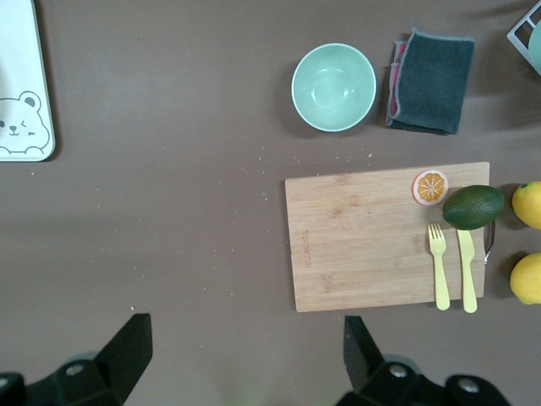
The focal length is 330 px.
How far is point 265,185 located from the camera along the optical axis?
1.791 ft

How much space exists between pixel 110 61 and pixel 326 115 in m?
0.35

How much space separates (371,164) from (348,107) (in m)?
0.10

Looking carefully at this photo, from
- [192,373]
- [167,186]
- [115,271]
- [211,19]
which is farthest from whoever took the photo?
[192,373]

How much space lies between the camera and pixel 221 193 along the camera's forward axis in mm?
551

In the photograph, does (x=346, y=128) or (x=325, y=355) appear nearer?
(x=346, y=128)

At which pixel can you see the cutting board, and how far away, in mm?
(385, 236), 544 mm

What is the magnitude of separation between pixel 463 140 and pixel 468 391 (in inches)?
20.51

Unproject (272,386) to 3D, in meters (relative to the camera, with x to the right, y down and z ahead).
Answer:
(0.000, 0.351, 0.627)

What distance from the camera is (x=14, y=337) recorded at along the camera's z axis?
0.62 m

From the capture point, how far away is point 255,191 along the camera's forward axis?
1.800 feet

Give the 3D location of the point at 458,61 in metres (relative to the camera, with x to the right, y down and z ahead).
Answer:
(0.278, -0.214, 0.483)

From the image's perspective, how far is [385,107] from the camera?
51.5cm

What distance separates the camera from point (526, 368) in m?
0.60

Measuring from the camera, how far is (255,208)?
1.820ft

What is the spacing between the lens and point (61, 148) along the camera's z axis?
0.54m

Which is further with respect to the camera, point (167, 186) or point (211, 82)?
point (167, 186)

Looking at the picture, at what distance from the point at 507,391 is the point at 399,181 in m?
0.47
